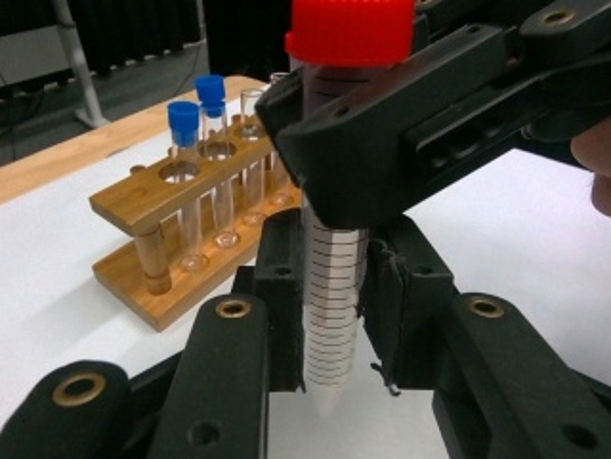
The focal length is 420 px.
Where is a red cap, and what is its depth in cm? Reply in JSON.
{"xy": [350, 33], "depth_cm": 7.2}
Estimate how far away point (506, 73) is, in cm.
7.1
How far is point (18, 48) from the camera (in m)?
1.43
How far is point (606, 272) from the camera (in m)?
0.30
